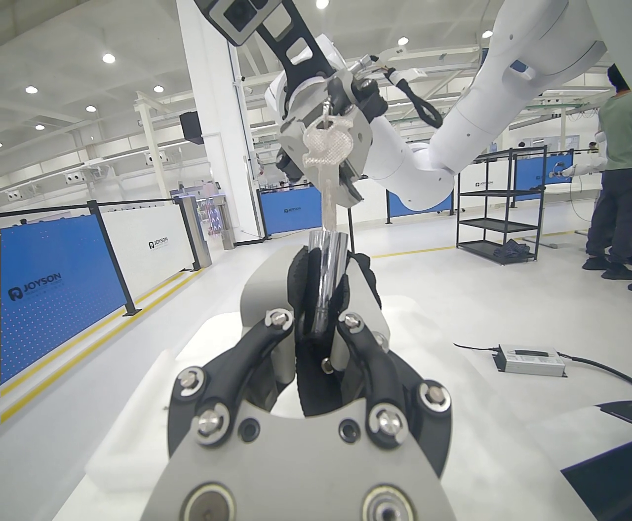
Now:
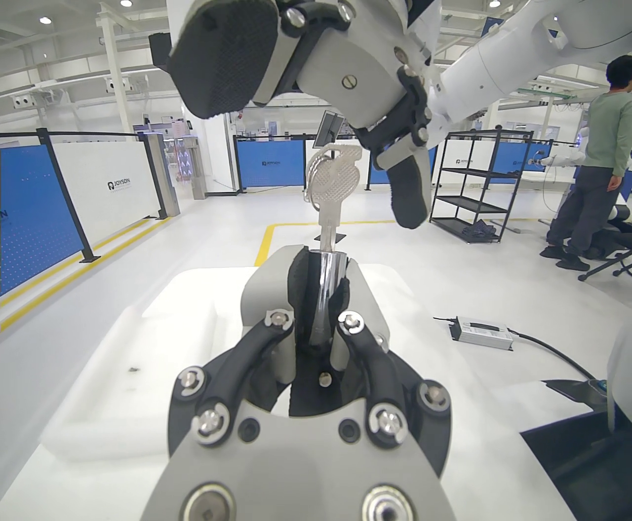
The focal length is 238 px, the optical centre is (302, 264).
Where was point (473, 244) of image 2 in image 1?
[508, 265]
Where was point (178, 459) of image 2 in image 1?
on the gripper
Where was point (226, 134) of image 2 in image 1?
[250, 189]
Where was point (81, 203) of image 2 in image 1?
[125, 261]
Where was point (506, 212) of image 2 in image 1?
[537, 228]
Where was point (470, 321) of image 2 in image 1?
[515, 348]
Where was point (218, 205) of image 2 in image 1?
[246, 253]
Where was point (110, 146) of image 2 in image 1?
[150, 211]
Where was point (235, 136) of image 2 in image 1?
[258, 190]
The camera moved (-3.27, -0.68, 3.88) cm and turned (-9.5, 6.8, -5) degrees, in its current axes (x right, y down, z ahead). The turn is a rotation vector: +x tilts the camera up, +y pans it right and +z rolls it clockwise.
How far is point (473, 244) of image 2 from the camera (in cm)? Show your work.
Match in image 1: (508, 265)
Lens distortion: too large to triangulate
Depth by eye ≈ 243.0 cm
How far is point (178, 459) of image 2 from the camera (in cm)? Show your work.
Match in image 1: it moves with the camera, so can't triangulate
Depth by eye ≈ 5.1 cm
